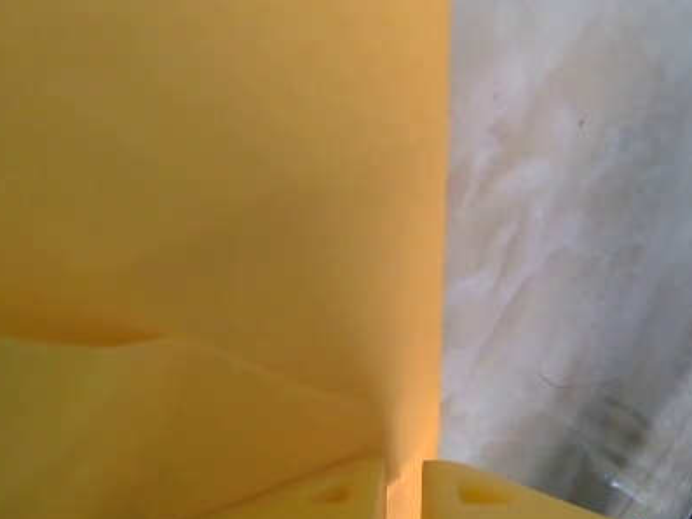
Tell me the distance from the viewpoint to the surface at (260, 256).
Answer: 6.8 cm
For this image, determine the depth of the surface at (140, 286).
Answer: 6.0 cm
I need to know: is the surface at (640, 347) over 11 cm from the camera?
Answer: Yes
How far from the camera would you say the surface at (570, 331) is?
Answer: 13.7 cm
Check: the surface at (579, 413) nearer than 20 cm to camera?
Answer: Yes
